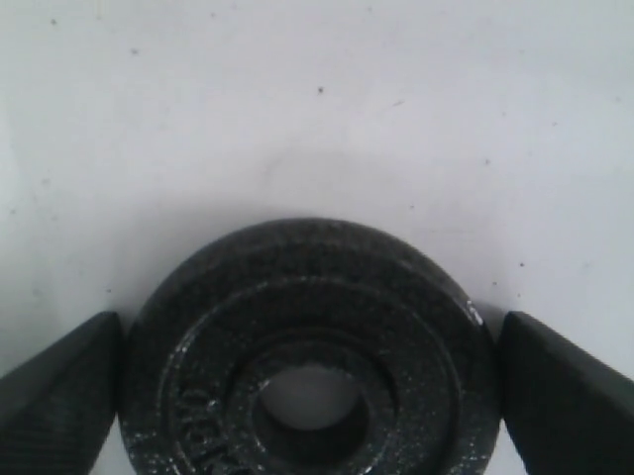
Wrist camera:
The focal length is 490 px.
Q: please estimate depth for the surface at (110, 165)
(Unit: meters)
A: It's 0.12 meters away.
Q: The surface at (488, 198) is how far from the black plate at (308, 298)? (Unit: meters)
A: Best guess: 0.05 meters.
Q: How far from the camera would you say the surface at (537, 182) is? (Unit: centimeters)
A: Looks like 12 centimeters.
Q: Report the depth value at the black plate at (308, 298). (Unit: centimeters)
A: I'd estimate 10 centimeters.
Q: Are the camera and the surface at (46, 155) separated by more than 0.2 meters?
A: no
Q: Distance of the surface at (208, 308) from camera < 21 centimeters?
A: yes
